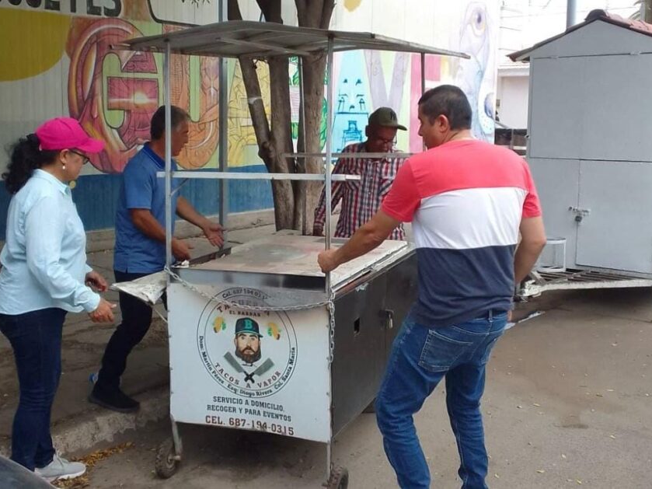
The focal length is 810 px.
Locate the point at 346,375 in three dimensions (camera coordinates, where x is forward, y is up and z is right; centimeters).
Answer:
(419, -68, 10)

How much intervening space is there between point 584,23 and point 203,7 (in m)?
5.07

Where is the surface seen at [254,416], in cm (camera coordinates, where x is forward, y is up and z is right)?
(411, -87, -36)

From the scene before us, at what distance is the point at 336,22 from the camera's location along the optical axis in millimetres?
13524

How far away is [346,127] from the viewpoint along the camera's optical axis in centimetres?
1430

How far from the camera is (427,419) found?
17.4 ft

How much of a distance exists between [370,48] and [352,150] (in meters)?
1.11

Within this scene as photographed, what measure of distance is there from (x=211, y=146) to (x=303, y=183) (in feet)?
17.3

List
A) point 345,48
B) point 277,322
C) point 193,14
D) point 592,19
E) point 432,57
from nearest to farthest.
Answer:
1. point 277,322
2. point 345,48
3. point 592,19
4. point 193,14
5. point 432,57

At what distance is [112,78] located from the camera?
9.62 m

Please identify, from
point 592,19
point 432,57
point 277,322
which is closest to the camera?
point 277,322

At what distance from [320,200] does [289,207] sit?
0.26 meters

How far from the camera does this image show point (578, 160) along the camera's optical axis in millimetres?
7750

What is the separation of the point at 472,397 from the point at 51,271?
6.51 ft

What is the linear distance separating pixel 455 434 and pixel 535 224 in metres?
1.05

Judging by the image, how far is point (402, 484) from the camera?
3.61 m

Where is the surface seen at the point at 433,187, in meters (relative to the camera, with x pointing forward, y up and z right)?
(3.36, 0.23, 0.44)

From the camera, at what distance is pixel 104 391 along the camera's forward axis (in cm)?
489

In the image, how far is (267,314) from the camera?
3.98 metres

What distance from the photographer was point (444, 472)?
4.50m

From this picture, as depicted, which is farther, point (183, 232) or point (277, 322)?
point (183, 232)

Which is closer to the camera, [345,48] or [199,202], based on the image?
[345,48]
